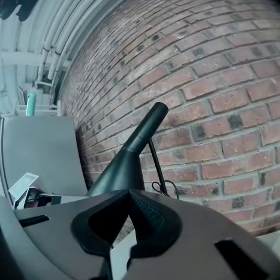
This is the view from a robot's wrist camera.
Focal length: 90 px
Q: Please report the distance between the lens and the spot at pixel 149,84. I need it in cm. Round it.
A: Looks like 30 cm.
Q: need distance the spot at pixel 161,144 to the spot at pixel 149,84
I need it in cm. Round it.
A: I get 22 cm.
Q: Between the spot at pixel 193,162 and the spot at pixel 144,111, how much farther out is the latter? I need it in cm. Round it.
A: That's about 8 cm.
Q: When you look at this photo, can you tell me which of the two, the spot at pixel 139,67 or the spot at pixel 177,182, is positioned farther away from the camera that took it?
A: The spot at pixel 139,67 is deeper.
Q: How far off is the spot at pixel 95,99 from whoever took this picture? I need it in cm. Round it.
A: Depth: 50 cm.
Q: The spot at pixel 161,144 — depth? I need it in cm. Round it.
A: Maybe 30 cm.
Q: For the log: distance between the spot at pixel 139,67 and the spot at pixel 144,111? I need it in cm. Round it.
A: ~19 cm
